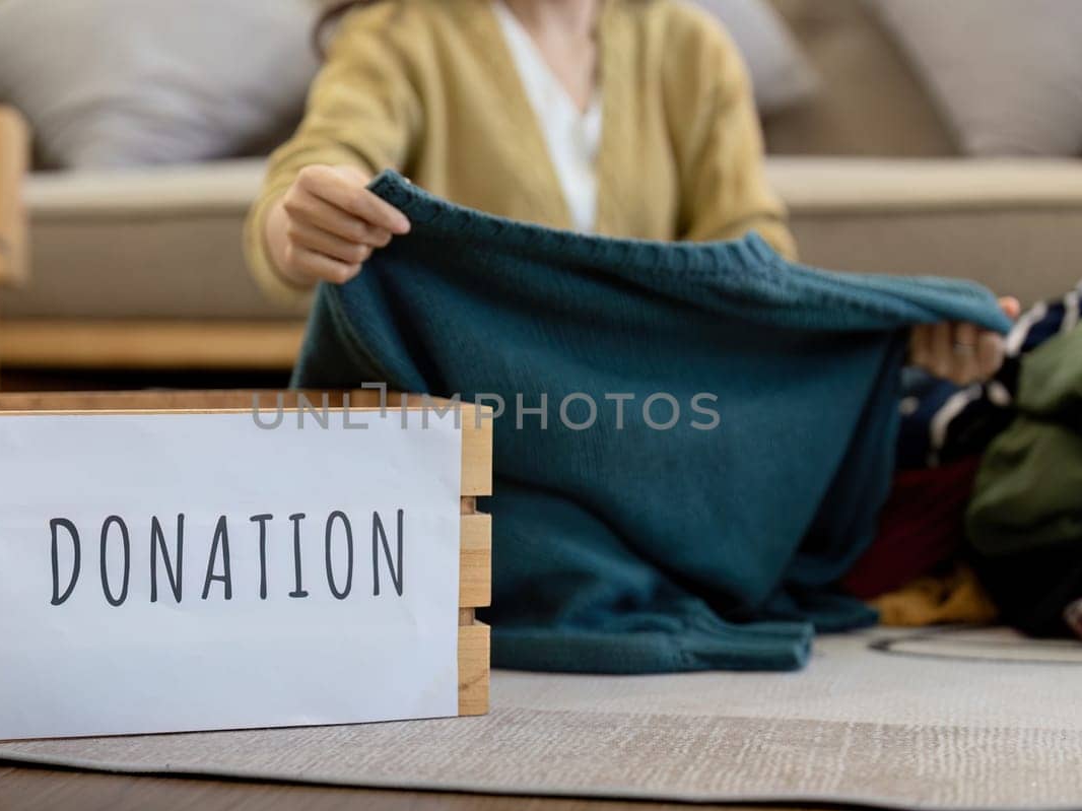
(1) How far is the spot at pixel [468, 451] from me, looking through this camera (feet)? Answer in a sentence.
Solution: The z-distance from the camera to the spot at pixel [468, 451] is 4.8 feet.
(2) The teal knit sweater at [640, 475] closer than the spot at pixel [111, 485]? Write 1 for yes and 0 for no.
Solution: 0
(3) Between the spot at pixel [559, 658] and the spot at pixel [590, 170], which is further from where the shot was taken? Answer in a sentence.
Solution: Of the spot at pixel [590, 170] and the spot at pixel [559, 658], the more distant from the viewpoint is the spot at pixel [590, 170].
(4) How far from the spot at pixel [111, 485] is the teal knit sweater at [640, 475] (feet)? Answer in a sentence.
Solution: The distance from the teal knit sweater at [640, 475] to the spot at pixel [111, 485] is 1.5 feet.
